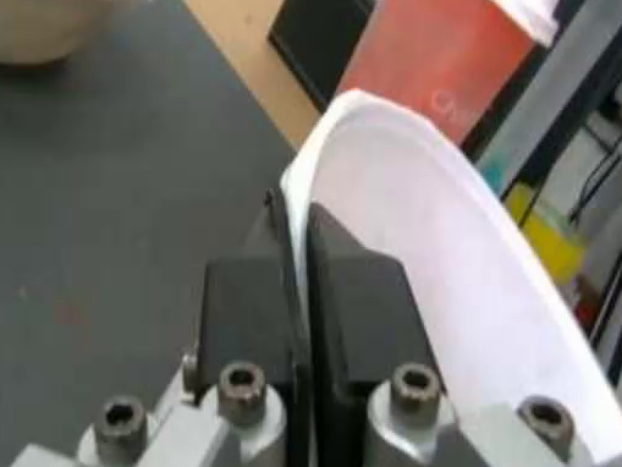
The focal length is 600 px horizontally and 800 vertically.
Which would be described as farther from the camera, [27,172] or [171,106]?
[171,106]

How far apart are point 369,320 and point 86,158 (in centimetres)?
27.9

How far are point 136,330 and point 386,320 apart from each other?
20.7 centimetres

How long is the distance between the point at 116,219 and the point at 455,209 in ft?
0.605

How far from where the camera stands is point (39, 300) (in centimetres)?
25.9

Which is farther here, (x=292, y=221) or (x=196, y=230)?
(x=196, y=230)

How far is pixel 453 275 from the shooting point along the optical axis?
0.804 feet

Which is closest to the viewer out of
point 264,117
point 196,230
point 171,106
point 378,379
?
point 378,379

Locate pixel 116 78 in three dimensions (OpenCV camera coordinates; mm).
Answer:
(-139, -83, 415)

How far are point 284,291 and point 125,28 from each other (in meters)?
0.413

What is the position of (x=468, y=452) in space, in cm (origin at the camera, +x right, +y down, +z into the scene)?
(1.9, 2.1, 7.6)

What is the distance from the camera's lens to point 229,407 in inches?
3.34

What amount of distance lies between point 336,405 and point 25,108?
0.304m

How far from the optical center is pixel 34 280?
10.41 inches

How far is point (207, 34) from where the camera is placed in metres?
0.564

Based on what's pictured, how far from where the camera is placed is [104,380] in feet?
0.842

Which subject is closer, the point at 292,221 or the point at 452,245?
the point at 292,221

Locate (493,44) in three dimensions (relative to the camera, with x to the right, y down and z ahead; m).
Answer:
(0.087, -0.069, 0.302)

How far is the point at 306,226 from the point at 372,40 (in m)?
0.216

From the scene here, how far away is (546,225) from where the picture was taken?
0.851 metres

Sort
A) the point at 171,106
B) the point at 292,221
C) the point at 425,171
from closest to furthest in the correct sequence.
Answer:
the point at 292,221 → the point at 425,171 → the point at 171,106

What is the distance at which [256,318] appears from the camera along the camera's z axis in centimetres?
10.2

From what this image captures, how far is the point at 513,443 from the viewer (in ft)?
0.249
